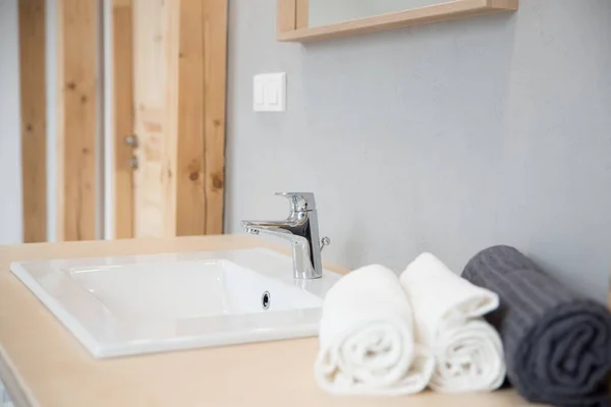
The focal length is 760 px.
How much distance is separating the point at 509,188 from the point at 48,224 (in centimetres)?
291

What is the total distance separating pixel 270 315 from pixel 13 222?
299 cm

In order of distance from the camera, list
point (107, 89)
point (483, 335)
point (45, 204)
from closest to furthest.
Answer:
point (483, 335) → point (107, 89) → point (45, 204)

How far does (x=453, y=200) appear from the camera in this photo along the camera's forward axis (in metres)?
1.20

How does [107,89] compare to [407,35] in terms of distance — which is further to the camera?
[107,89]

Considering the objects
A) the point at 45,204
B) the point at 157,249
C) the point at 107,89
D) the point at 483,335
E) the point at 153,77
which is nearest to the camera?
the point at 483,335

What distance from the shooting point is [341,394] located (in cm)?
79

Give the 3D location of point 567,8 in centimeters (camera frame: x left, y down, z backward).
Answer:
(-34, -25, -98)

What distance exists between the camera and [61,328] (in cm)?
100

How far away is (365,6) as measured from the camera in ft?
4.40

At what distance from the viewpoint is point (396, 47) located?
1.31 meters

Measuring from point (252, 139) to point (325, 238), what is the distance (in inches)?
20.3

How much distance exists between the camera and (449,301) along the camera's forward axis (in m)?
0.78

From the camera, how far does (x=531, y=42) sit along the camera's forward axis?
1038 mm

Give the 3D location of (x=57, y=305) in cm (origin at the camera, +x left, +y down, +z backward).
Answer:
(35, 14, -107)

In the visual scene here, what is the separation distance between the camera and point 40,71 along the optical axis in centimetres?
351

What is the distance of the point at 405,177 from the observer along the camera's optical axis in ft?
4.27

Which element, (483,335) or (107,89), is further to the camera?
(107,89)

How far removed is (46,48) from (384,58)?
2573 mm

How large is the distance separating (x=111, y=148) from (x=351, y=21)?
167 centimetres

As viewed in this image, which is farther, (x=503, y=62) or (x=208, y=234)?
(x=208, y=234)

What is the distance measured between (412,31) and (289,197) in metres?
0.36

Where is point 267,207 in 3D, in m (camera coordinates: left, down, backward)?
(0.09, 0.01, -1.79)
